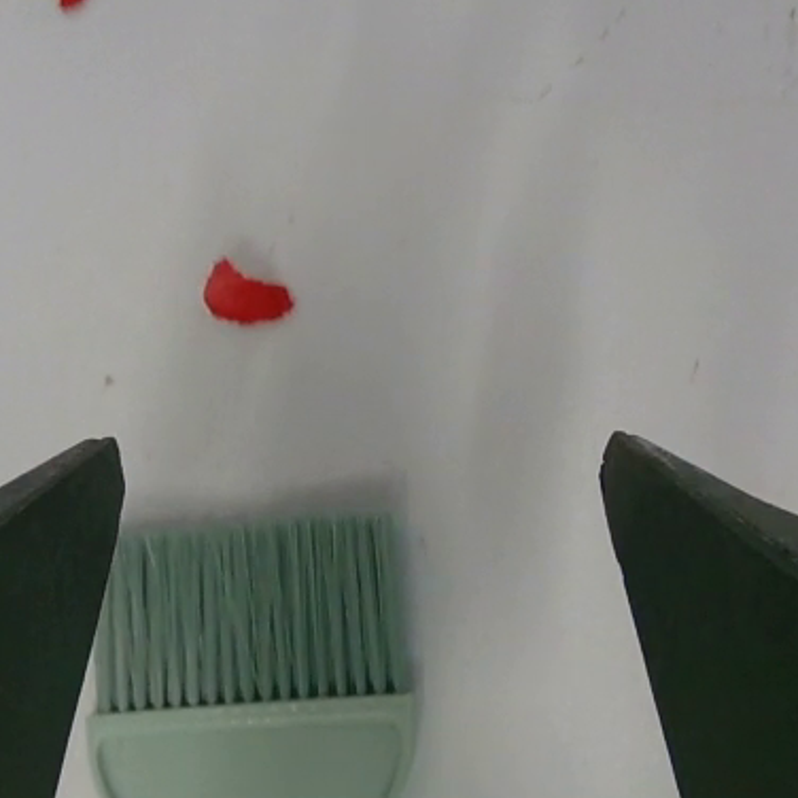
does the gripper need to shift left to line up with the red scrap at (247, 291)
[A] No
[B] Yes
[B] Yes
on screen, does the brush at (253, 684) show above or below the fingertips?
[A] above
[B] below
[B] below
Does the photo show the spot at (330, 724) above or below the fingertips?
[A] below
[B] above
[A] below
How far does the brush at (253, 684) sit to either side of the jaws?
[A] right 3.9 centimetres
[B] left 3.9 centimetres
[B] left 3.9 centimetres
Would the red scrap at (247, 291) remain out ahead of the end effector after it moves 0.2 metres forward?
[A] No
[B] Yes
[A] No
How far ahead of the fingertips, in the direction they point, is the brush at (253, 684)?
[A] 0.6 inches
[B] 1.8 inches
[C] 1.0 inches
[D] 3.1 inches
[A] 0.6 inches
